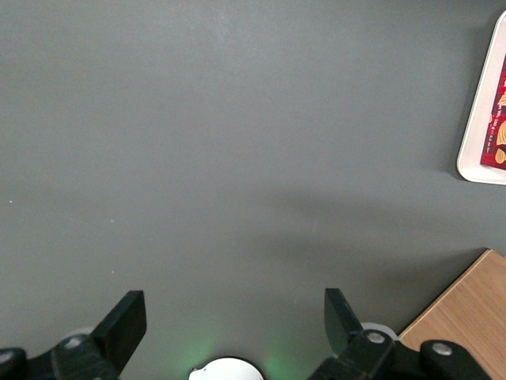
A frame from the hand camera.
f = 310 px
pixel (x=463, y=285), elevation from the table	24mm
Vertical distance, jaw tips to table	385mm
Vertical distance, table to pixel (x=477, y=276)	28mm
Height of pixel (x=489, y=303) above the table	79mm
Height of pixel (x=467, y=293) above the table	41mm
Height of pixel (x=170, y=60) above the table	0mm
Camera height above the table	526mm
